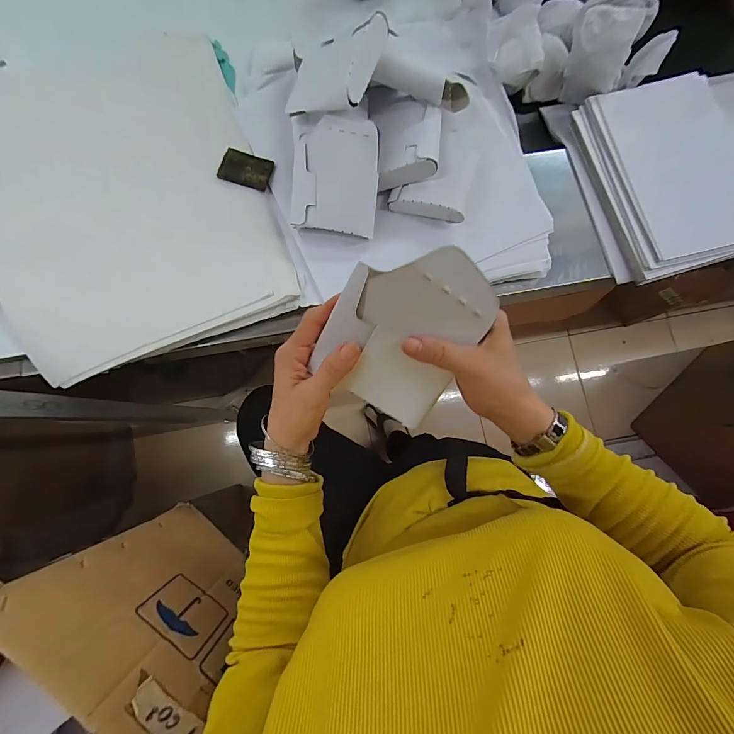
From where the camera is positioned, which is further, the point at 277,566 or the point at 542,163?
the point at 542,163

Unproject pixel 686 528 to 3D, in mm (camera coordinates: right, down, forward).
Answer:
(239, 121, 268)

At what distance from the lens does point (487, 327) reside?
274mm

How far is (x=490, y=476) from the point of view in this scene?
0.43m

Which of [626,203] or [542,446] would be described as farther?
[626,203]

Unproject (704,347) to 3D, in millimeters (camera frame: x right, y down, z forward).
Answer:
(1210, -71, 1284)

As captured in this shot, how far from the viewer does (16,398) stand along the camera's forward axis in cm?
40.8

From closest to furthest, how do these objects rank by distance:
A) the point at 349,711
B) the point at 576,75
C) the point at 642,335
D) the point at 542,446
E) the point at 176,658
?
1. the point at 349,711
2. the point at 542,446
3. the point at 176,658
4. the point at 576,75
5. the point at 642,335

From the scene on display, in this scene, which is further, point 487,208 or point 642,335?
point 642,335

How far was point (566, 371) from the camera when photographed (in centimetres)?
131.1

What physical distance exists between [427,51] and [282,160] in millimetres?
301

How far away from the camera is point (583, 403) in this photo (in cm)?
128.7

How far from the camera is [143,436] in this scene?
1157 mm

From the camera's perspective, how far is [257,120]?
1.768 feet

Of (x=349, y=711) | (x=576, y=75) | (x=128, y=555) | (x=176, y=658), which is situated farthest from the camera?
(x=576, y=75)

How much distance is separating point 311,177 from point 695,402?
4.555ft

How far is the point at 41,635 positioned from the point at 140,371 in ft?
3.12

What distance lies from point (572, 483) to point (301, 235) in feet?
1.47

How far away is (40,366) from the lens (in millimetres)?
483

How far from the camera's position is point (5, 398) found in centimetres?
39.4

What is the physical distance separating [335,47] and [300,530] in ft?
1.88

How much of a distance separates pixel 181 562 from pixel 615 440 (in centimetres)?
141.2

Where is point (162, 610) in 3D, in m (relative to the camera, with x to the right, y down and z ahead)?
(-0.205, 0.245, 0.360)
